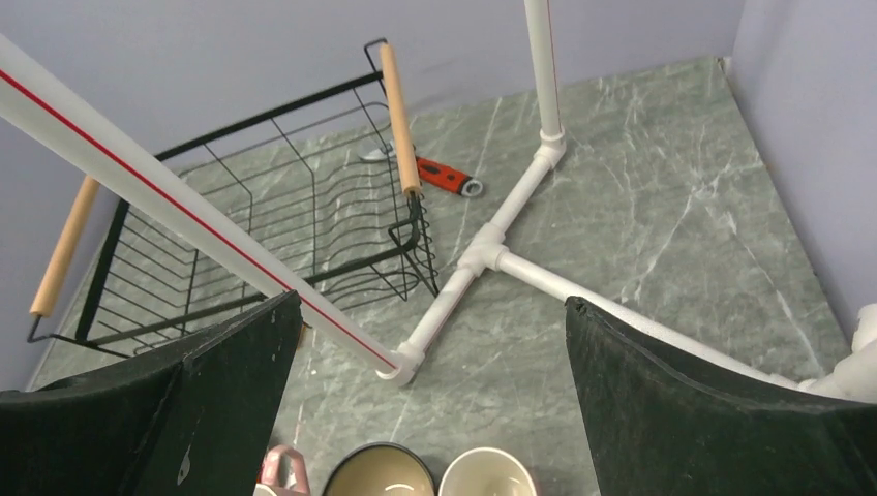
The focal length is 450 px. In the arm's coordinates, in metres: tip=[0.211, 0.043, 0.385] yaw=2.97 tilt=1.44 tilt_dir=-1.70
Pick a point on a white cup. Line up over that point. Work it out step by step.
White cup: at (485, 472)
Spot straight below the gripper: (553, 453)
Gap right in the image ≈ -0.052 m
Gap up in the image ≈ -0.024 m
Image right, in the arm's axes = (cos(yaw), sin(yaw)) = (cos(2.97), sin(2.97)) = (-0.985, 0.171)
Image up, in the arm's axes = (-sin(yaw), cos(yaw)) = (-0.171, -0.985)
Move = gap right × image right + gap up × image up = -0.052 × (-0.985, 0.171) + (-0.024) × (-0.171, -0.985) = (0.055, 0.015) m
Goal = tip + move = (0.211, 0.043) + (0.055, 0.015) = (0.266, 0.058) m
Distance to move = √(0.055² + 0.015²) = 0.057 m
Already lined up (within 0.02 m)? 0.057 ≥ 0.02, so no
